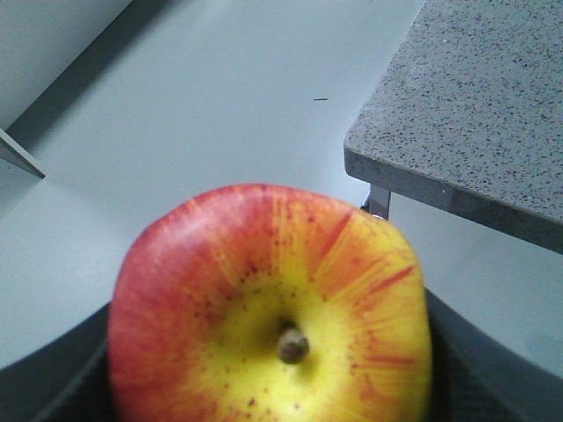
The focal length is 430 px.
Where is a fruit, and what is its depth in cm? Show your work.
Location: (268, 302)
Endpoints: (112, 302), (425, 302)
Span in pixels = 425 - 112 = 313 px
Real span ~ 6.2 cm
Distance from the camera = focal length * real span / span in pixels = 430 * 6.2 / 313 = 8.5 cm
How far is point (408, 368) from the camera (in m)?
0.080
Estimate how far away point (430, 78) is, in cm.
36.1
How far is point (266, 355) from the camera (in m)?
0.088
